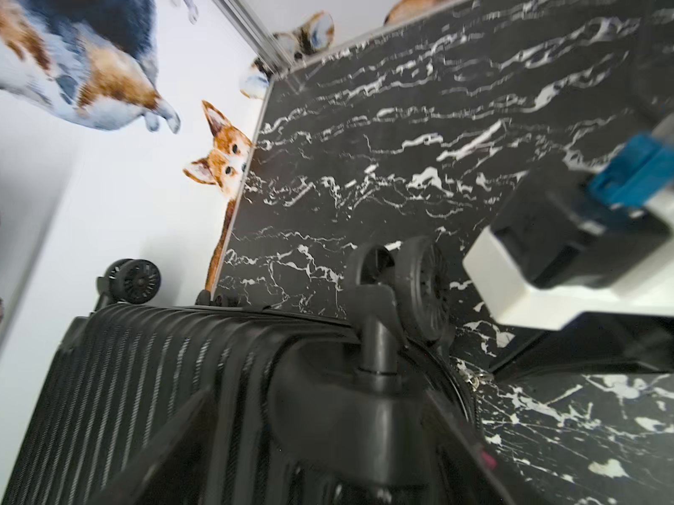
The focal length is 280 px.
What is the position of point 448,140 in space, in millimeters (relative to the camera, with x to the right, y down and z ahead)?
(133, -127, 347)

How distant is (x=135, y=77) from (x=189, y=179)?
0.511 feet

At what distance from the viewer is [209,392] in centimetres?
9.0

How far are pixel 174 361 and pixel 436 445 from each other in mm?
168

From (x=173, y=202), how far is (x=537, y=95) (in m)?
0.523

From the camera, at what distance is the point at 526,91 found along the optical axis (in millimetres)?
317

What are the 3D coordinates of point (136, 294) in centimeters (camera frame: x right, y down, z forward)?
(-25.9, 5.1, 35.0)

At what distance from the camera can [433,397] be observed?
9.1 cm

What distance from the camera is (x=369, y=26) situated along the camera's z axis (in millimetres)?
520

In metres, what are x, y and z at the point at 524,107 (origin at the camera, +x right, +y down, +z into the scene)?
(0.200, -0.147, 0.314)

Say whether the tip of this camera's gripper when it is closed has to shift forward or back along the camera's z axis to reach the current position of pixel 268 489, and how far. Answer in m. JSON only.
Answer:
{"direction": "forward", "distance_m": 0.033}

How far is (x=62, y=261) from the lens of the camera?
13.93 inches

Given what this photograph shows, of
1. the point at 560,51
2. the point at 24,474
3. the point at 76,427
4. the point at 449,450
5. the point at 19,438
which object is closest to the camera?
the point at 449,450

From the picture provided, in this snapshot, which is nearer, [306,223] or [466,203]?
[466,203]

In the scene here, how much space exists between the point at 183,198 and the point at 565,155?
528mm

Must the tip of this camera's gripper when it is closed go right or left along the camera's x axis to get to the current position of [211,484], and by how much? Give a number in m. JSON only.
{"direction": "left", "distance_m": 0.056}

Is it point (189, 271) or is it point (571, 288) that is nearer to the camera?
point (571, 288)

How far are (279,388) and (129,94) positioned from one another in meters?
0.473

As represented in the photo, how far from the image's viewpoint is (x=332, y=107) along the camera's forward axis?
464 millimetres

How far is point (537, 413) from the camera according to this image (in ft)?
0.810

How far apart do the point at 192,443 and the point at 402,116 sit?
0.406 m

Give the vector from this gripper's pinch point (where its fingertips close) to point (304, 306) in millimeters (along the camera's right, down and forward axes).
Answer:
(-40, 21, 295)

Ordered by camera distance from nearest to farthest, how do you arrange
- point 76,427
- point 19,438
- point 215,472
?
point 215,472 → point 76,427 → point 19,438

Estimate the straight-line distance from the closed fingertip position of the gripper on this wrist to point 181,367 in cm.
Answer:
12.6

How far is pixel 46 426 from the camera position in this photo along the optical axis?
24.7 cm

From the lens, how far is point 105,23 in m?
0.364
